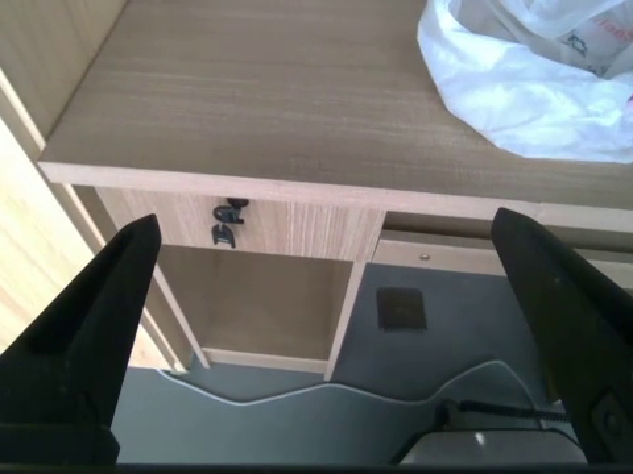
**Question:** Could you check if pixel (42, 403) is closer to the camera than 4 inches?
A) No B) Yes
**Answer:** B

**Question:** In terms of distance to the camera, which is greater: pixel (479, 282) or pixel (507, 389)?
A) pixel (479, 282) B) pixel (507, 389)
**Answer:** A

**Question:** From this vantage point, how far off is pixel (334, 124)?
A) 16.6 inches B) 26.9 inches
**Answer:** A

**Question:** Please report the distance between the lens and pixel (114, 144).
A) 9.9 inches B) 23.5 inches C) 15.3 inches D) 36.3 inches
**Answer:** C

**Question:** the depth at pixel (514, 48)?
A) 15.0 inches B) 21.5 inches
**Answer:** A

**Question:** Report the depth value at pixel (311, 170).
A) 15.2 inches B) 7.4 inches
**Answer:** A

